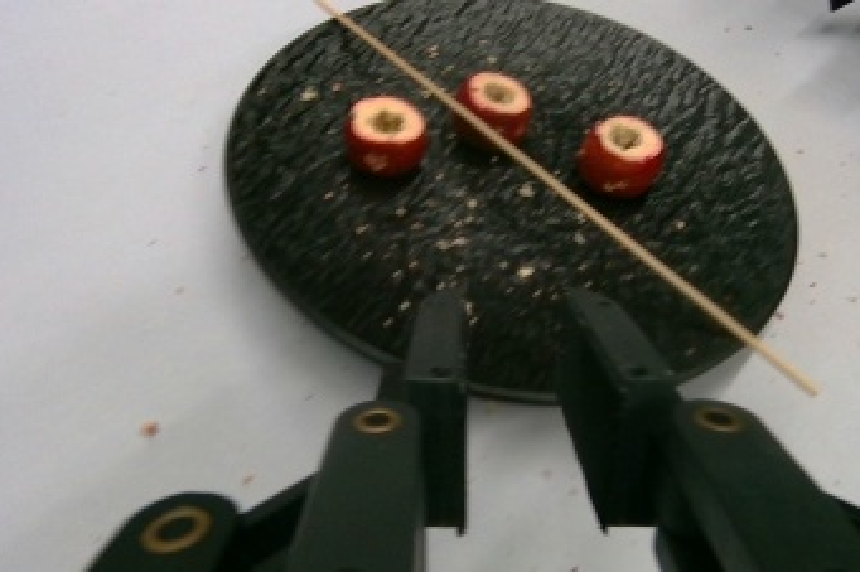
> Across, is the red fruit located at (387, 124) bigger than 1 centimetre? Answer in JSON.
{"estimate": true}
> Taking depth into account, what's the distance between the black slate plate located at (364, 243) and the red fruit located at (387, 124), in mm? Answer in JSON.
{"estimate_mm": 51}
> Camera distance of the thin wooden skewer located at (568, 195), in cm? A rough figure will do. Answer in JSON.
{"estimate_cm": 21}
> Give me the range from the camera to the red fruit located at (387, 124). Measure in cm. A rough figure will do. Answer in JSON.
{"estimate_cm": 20}
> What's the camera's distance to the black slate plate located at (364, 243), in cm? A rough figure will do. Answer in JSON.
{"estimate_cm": 18}
